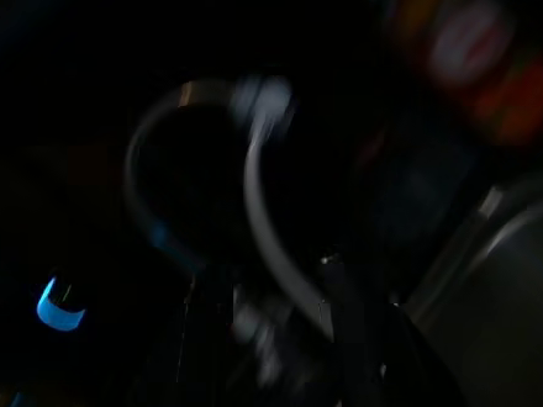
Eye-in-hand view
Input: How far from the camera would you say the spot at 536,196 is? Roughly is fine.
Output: 19 inches
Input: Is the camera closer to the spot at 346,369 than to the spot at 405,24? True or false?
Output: True
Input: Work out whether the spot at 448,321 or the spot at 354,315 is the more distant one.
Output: The spot at 448,321
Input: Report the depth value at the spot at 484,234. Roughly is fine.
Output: 20 inches
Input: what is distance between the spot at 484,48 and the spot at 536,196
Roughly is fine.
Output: 6 inches
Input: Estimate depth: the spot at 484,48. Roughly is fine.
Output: 20 inches
